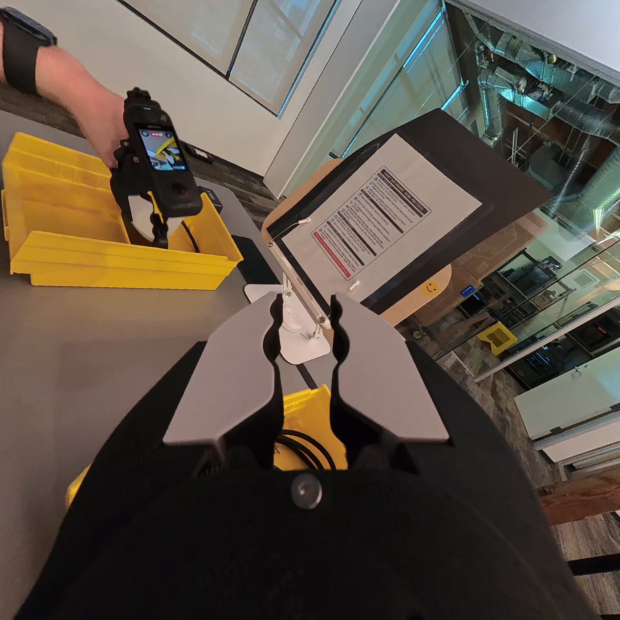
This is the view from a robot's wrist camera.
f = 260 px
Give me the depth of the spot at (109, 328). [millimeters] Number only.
369
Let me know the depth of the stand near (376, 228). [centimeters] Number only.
46.0
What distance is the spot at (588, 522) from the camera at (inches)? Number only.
106.0
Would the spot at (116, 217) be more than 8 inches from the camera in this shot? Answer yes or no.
Yes
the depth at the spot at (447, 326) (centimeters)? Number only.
384.4
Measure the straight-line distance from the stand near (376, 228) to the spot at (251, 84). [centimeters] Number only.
325.1
